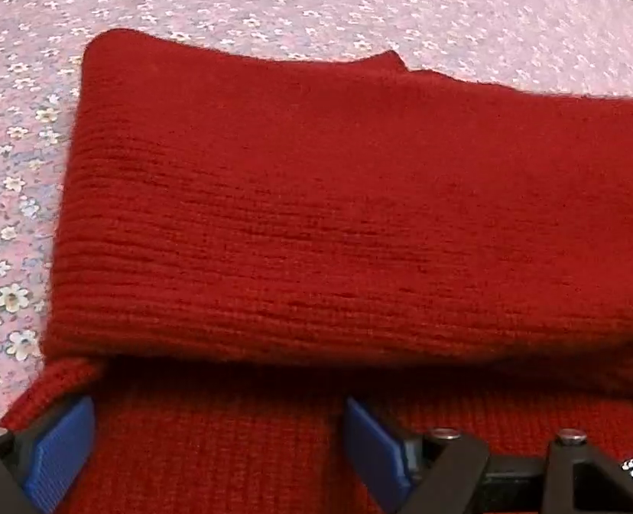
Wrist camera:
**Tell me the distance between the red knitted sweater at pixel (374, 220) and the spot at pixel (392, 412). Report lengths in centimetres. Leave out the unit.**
6.2

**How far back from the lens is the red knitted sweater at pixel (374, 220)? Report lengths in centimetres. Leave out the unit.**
18.9

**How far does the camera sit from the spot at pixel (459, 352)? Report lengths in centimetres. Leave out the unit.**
16.3

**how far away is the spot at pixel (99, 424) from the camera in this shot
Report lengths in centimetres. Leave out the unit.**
14.8

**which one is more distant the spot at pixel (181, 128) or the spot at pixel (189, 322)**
spot at pixel (181, 128)

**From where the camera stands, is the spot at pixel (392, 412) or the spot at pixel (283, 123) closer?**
spot at pixel (392, 412)

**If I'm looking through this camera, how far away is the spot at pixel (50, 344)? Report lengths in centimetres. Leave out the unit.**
14.6

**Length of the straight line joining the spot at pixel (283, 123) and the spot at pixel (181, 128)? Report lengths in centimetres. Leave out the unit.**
3.9

